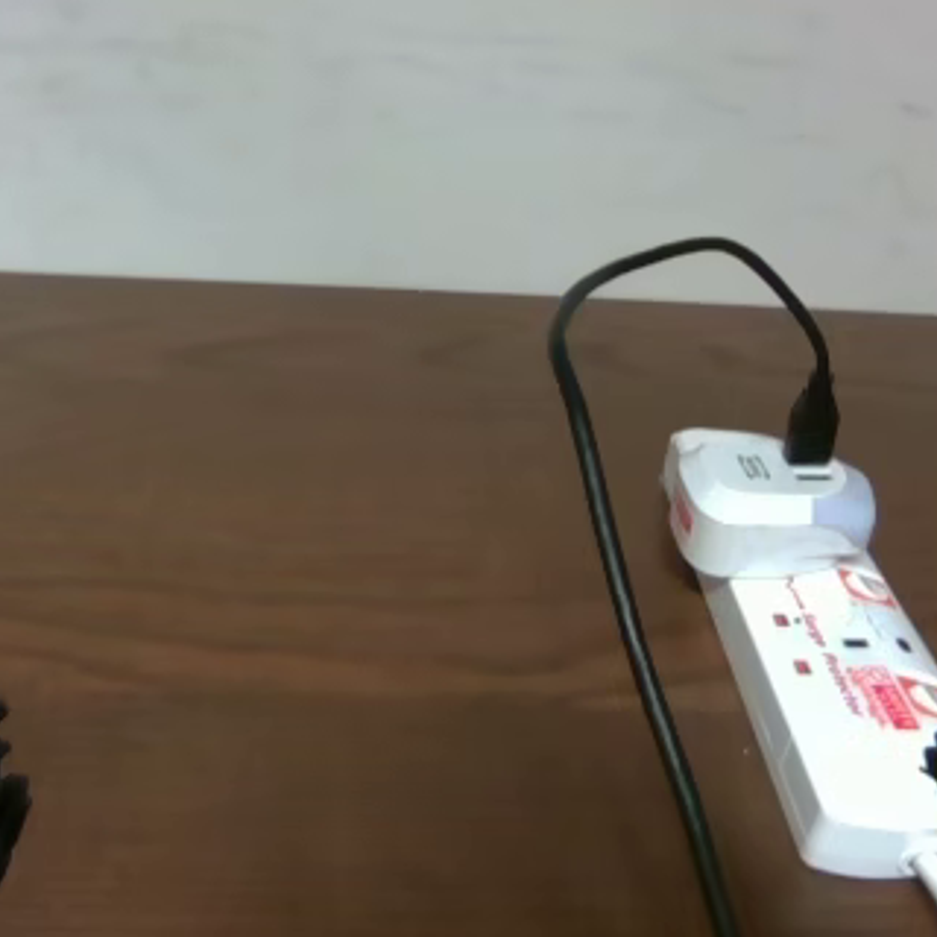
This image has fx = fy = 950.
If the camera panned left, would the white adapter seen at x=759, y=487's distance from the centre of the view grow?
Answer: Yes.
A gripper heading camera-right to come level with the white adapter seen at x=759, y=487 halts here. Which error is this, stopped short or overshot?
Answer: Stopped short.
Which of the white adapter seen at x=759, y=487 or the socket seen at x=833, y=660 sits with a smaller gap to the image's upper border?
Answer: The white adapter.
